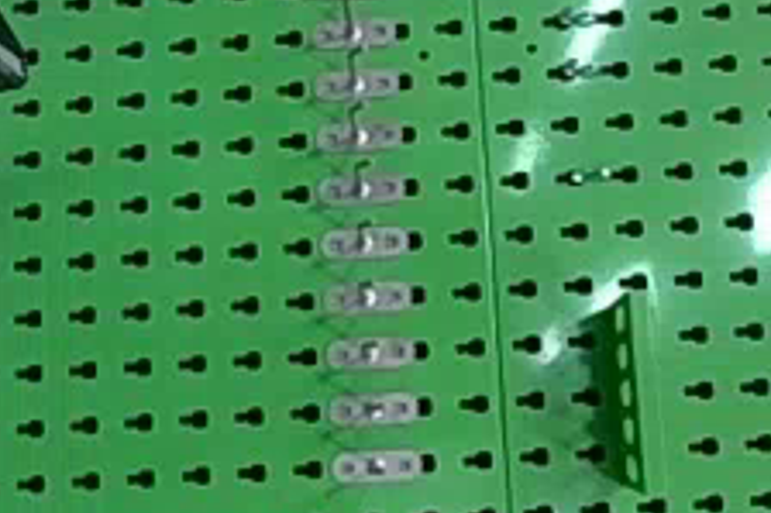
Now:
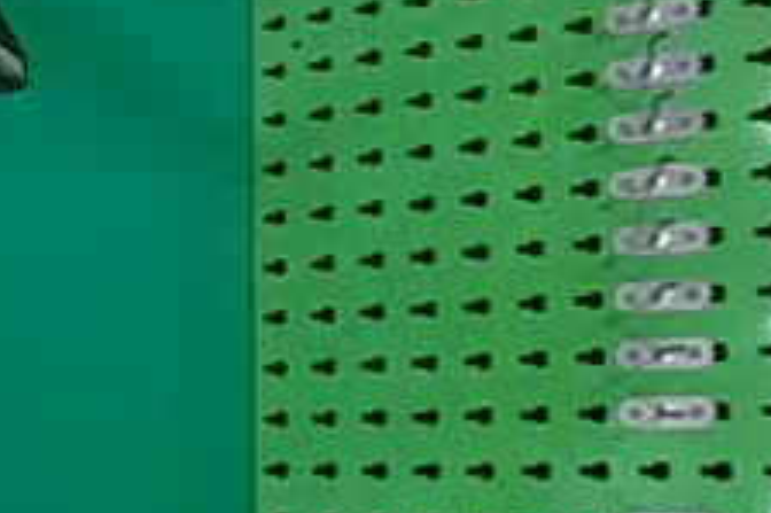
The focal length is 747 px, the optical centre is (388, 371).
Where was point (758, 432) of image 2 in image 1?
[460, 481]
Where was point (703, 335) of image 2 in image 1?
[409, 391]
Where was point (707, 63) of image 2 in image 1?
[408, 134]
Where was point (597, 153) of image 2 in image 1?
[309, 213]
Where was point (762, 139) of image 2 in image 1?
[458, 206]
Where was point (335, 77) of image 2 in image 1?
[43, 122]
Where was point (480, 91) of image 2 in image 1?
[194, 145]
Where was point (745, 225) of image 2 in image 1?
[444, 286]
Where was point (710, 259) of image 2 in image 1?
[414, 318]
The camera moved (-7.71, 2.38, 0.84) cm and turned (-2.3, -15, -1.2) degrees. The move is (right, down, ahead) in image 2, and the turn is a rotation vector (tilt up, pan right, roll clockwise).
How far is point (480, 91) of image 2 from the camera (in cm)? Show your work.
In image 1: (194, 145)
Lens distortion: small
Corrected for the turn = (194, 145) rotated by (2.3, 15, 1.2) degrees = (398, 118)
Parallax in x = 398 − 480 = -82 px
Pixels from centre = 398 − 388 = 10 px
Depth = (focal length × move right − pixels from centre × move ahead) ÷ parallax = (747 × (-7.71) − 10 × 0.84) ÷ (-82) = (-5759.37 − 8.4) ÷ (-82) = -5767.77 ÷ (-82) = 70.3 cm
